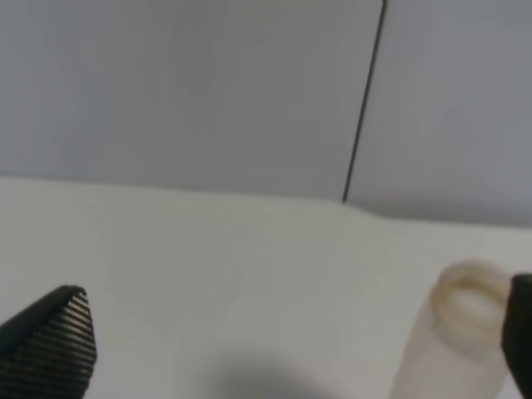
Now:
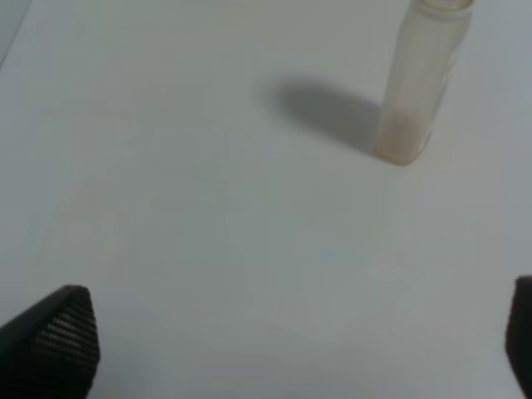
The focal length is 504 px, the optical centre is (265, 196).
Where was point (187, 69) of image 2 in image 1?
[95, 304]
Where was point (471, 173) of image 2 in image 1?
out of view
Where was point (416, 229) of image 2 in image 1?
out of view
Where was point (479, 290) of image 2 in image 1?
out of view
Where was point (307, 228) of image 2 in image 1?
out of view
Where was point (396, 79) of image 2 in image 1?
[419, 379]
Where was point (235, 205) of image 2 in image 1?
out of view
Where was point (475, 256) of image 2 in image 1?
out of view
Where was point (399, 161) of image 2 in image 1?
out of view
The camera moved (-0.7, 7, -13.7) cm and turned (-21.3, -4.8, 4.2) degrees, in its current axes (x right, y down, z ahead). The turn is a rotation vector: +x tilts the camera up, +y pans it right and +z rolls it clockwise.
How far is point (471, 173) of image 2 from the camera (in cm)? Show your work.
In image 1: out of view, so can't triangulate
Estimated depth ~ 39.2 cm
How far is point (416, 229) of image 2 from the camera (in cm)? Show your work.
In image 1: out of view, so can't triangulate
Estimated depth ~ 35.9 cm
